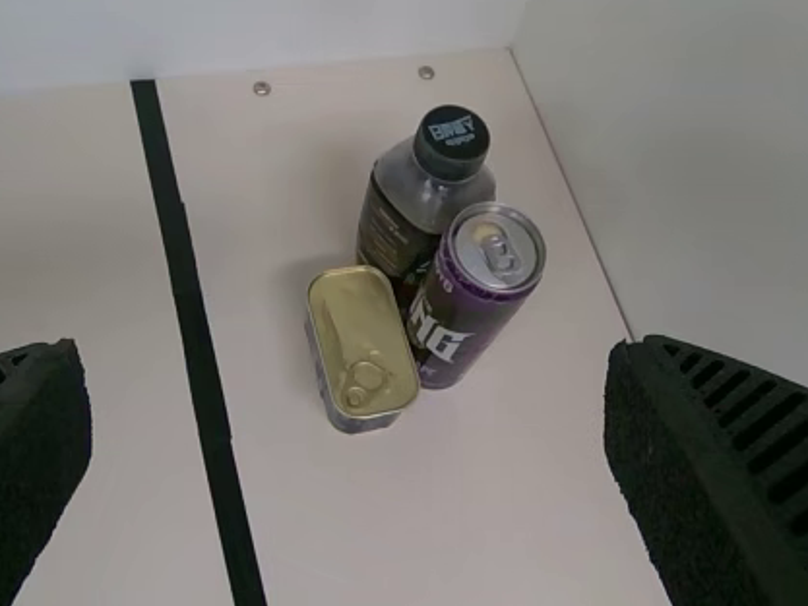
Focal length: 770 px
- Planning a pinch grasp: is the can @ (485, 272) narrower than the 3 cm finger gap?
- No.
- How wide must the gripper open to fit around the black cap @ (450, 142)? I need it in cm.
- 3.9 cm wide.
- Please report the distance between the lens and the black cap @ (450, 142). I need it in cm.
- Around 40.9 cm.
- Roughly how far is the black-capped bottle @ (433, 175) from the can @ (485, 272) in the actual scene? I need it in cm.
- Looks like 6.4 cm.
